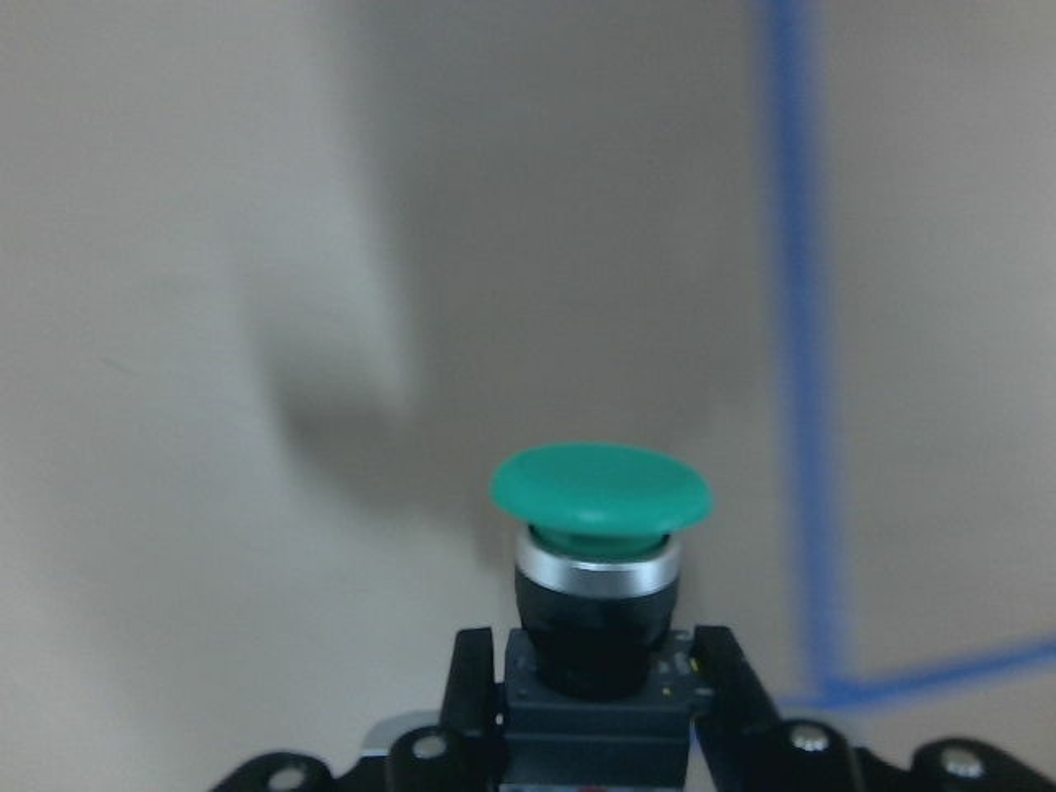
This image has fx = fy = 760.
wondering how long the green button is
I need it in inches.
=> 1.5 inches
